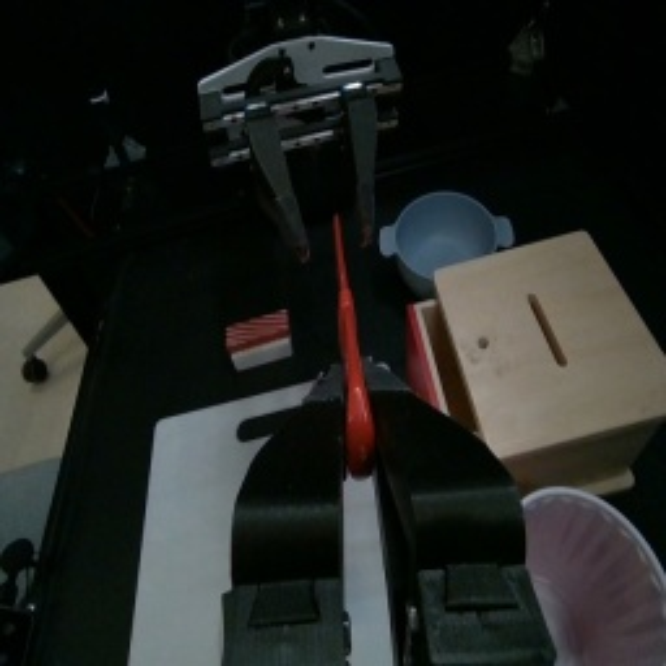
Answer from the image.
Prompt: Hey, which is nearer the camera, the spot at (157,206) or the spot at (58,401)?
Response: The spot at (157,206) is in front.

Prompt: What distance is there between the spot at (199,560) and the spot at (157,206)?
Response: Somewhere around 17.0 inches.

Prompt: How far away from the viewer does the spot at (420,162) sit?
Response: 24.5 inches from the camera.

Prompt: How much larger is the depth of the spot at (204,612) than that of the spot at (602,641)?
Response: Just about 3.0 inches.

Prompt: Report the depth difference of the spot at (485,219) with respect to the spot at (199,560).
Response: My estimate is 4.2 inches.

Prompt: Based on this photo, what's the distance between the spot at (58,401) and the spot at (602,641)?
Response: 59.5 inches or so.

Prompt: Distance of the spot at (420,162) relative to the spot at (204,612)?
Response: Roughly 20.7 inches.

